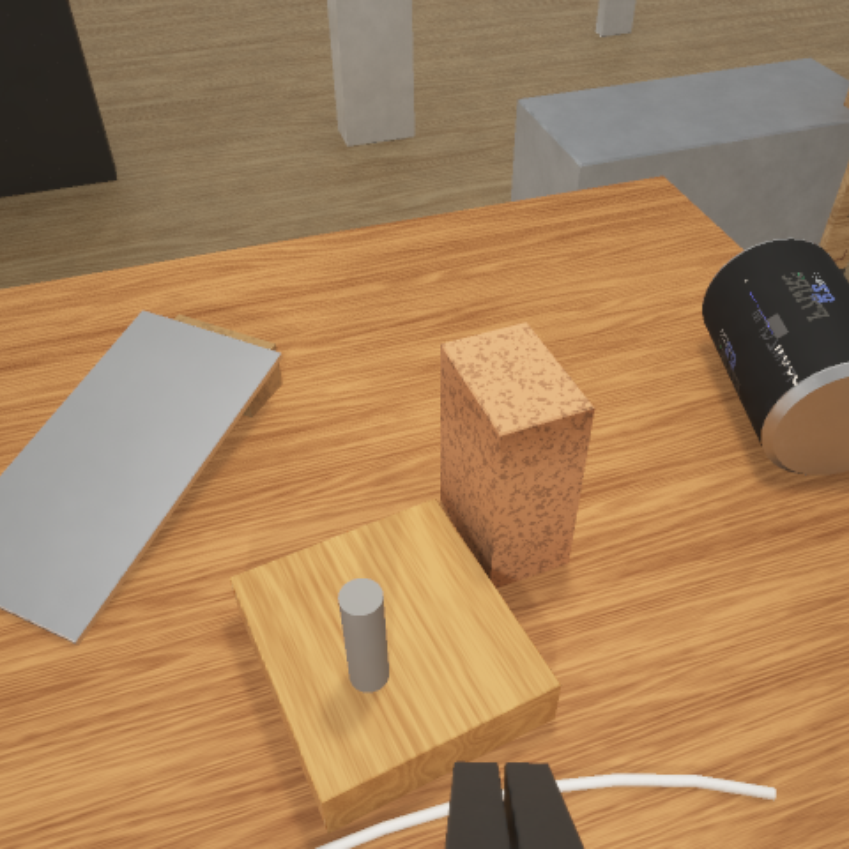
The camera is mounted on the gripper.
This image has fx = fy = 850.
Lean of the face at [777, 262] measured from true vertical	72 deg
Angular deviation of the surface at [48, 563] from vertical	79 deg
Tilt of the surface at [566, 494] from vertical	0 deg
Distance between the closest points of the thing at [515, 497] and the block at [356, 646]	0.007 m
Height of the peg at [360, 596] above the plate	0.050 m
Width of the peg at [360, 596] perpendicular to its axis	0.015 m
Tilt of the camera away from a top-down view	46 deg
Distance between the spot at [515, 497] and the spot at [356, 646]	0.088 m
